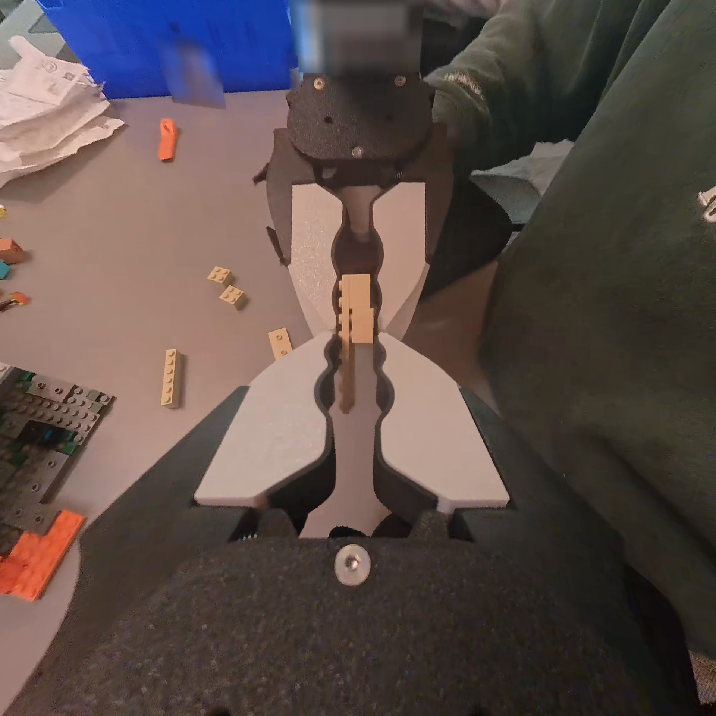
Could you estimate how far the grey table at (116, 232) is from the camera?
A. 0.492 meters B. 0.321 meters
B

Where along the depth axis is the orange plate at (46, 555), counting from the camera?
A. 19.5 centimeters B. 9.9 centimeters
A

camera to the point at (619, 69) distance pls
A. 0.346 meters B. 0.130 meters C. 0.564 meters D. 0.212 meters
D

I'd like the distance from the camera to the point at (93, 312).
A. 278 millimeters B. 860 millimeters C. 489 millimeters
A

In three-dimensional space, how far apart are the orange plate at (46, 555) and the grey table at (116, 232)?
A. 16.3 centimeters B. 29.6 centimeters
B

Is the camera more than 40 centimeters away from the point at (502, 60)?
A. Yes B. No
B

